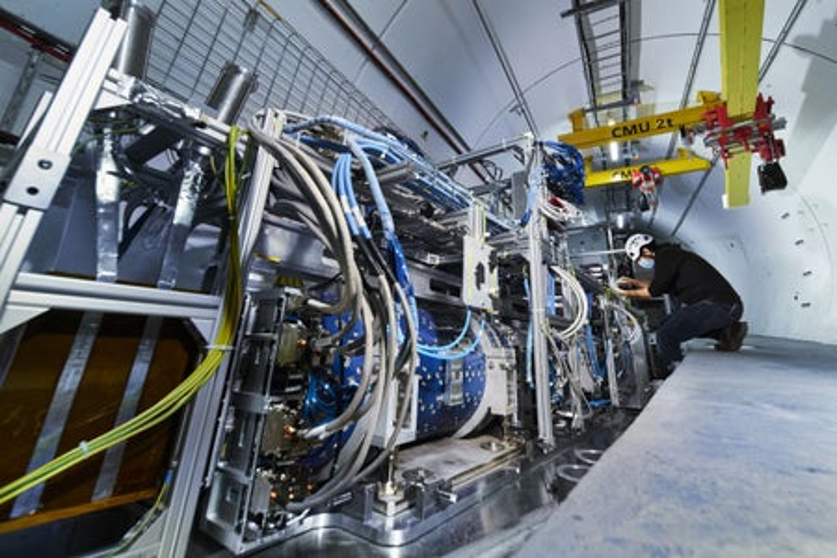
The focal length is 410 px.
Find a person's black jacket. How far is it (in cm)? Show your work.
Location: (689, 278)
Endpoints: (655, 263), (739, 298)
Size in the image = sqrt((739 - 655)^2 + (298 - 263)^2) = 91 px
Real size: about 60.7 cm
Distance from the camera = focal length * real size / size in the image = 410 * 60.7 / 91 = 273.5 cm
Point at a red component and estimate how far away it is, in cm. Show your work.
Location: (744, 132)
Endpoints: (707, 129), (783, 142)
Size in the image = sqrt((783 - 707)^2 + (142 - 129)^2) = 77 px
Real size: about 51.1 cm
Distance from the camera = focal length * real size / size in the image = 410 * 51.1 / 77 = 272.1 cm
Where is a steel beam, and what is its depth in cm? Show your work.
Location: (642, 125)
Endpoints: (558, 140), (754, 99)
Size in the image = sqrt((754 - 558)^2 + (140 - 99)^2) = 200 px
Real size: about 145.6 cm
Distance from the camera = focal length * real size / size in the image = 410 * 145.6 / 200 = 298.5 cm
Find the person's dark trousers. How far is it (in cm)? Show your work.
Location: (692, 328)
Endpoints: (657, 350), (735, 304)
Size in the image = sqrt((735 - 657)^2 + (350 - 304)^2) = 91 px
Real size: about 60.3 cm
Distance from the camera = focal length * real size / size in the image = 410 * 60.3 / 91 = 271.7 cm
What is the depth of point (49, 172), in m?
0.872
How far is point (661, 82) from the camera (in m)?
2.966
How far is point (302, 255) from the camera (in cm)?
134.9
